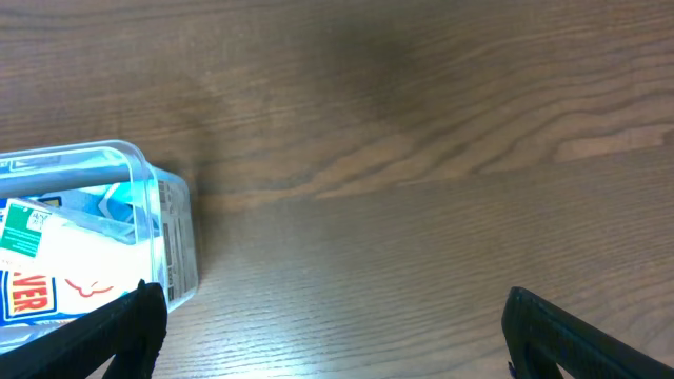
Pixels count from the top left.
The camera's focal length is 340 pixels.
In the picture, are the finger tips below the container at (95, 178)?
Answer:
Yes.
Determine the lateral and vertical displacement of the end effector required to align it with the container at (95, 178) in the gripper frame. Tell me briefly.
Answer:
The gripper should go 19.3 cm left and 3.5 cm down.
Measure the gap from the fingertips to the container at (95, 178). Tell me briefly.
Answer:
26.5 cm in a straight line.
